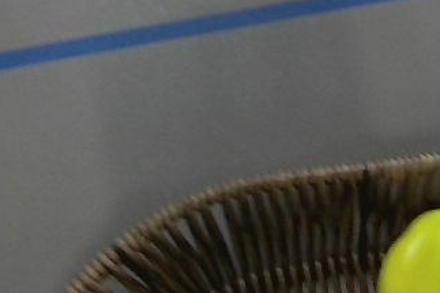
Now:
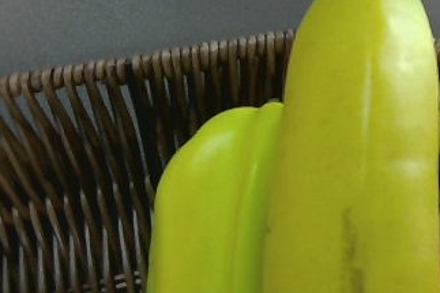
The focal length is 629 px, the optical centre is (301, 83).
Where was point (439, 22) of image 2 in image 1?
out of view
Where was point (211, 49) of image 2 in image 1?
[424, 159]
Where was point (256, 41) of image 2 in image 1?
out of view
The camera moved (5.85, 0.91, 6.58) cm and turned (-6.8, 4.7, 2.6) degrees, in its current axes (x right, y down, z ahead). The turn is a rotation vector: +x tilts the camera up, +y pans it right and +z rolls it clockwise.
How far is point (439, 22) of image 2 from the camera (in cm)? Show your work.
In image 1: out of view, so can't triangulate
Estimated depth ≈ 25.9 cm
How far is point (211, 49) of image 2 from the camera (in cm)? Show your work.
In image 1: (424, 159)
Lens distortion: small
Corrected for the turn = (424, 159) rotated by (6.8, -4.7, -2.6) degrees = (372, 79)
Shift in x = 372 − 211 = 161 px
Pixels from centre = 372 − 301 = 71 px
Depth = (focal length × move right − pixels from centre × move ahead) / shift = (629 × 5.85 − 71 × 6.58) / 161 = (3679.65 − 467.18) / 161 = 3212.47 / 161 = 20.0 cm
